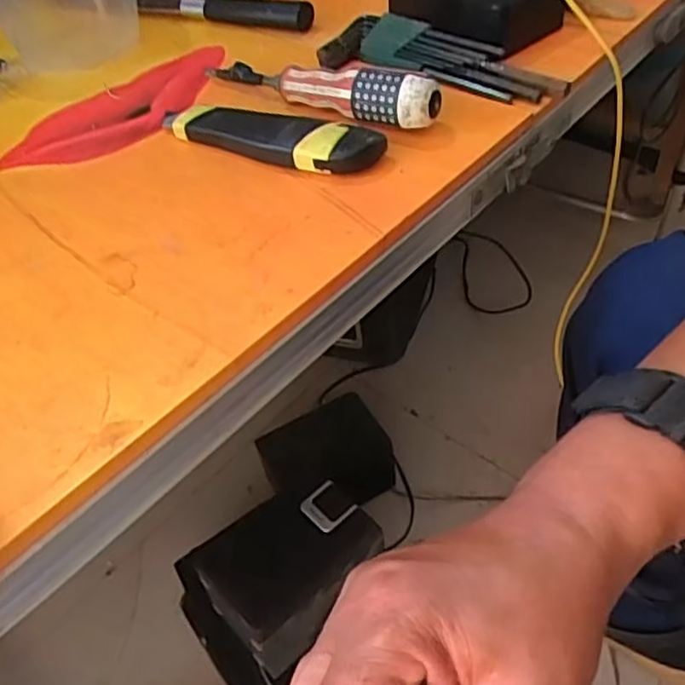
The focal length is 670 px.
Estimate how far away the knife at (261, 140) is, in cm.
42.0
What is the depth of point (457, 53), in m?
0.460
